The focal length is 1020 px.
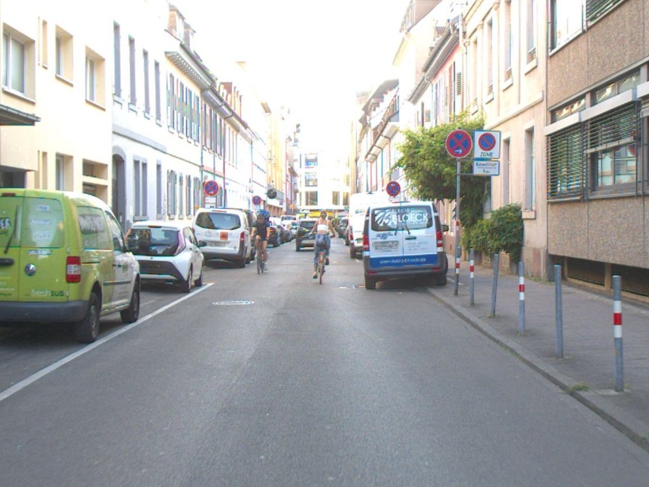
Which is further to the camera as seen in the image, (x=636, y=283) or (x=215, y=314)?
(x=636, y=283)

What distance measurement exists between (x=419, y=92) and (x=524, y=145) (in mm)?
29289

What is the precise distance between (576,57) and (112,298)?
1077 cm

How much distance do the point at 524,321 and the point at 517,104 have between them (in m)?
13.8

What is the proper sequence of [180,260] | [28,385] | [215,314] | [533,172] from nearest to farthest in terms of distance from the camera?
[28,385] → [215,314] → [180,260] → [533,172]

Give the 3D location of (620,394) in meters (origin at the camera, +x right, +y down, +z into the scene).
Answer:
(2.48, 1.20, 8.45)

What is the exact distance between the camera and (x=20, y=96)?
68.0 feet

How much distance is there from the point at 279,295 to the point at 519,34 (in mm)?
10381

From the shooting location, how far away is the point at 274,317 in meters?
15.5

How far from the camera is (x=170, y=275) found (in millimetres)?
21913

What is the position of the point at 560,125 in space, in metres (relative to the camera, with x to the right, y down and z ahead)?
(4.90, -2.34, 20.88)

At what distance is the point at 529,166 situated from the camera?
25.2 m

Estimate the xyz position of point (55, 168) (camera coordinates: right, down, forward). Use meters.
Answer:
(-6.34, -1.69, 24.21)

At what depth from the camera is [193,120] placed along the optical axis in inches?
1944

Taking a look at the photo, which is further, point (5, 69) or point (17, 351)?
point (5, 69)

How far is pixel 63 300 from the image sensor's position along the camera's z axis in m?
12.2

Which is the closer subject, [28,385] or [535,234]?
[28,385]

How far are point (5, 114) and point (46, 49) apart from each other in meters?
6.64

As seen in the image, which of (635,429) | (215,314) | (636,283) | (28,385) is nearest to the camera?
(635,429)

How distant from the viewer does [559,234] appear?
849 inches

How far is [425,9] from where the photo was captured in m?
59.2

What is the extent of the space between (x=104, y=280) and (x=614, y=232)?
886cm

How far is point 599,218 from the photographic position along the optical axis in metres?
18.4
